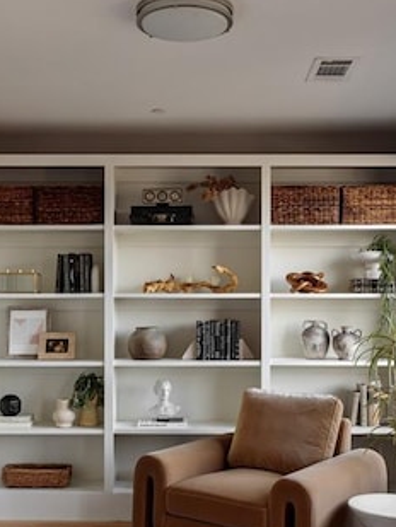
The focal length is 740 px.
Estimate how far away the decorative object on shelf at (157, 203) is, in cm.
453.9
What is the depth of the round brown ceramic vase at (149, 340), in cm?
453.9
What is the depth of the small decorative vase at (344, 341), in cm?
454.7
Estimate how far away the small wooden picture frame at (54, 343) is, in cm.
464.1
